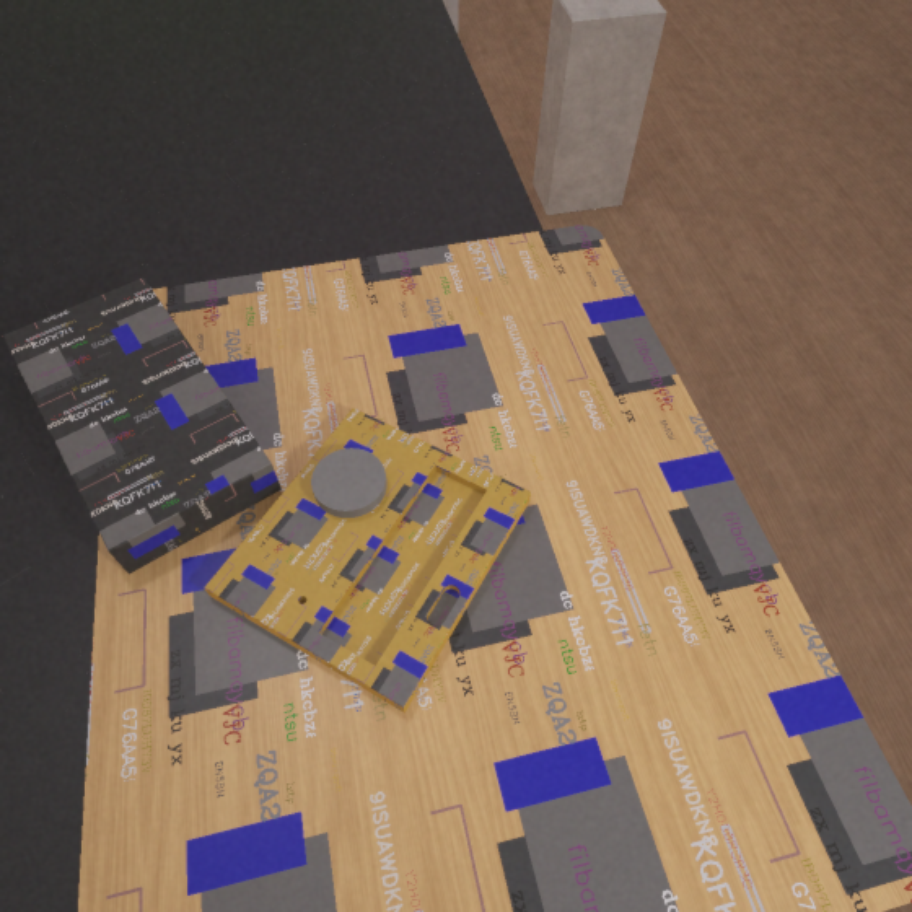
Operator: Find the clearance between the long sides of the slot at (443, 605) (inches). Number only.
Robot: 0.5
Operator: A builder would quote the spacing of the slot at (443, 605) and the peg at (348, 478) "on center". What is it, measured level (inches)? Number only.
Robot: 4.3
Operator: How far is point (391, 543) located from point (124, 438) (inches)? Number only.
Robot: 7.7
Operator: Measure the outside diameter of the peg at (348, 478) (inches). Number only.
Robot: 2.0
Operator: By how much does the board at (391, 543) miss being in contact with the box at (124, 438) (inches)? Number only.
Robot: 0.3
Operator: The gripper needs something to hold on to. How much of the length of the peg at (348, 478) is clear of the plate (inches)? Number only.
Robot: 0.4
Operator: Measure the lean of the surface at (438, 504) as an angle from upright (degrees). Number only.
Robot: 90
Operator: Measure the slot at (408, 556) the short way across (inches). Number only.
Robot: 1.6
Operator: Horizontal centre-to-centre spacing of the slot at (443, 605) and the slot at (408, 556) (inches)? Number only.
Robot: 1.6
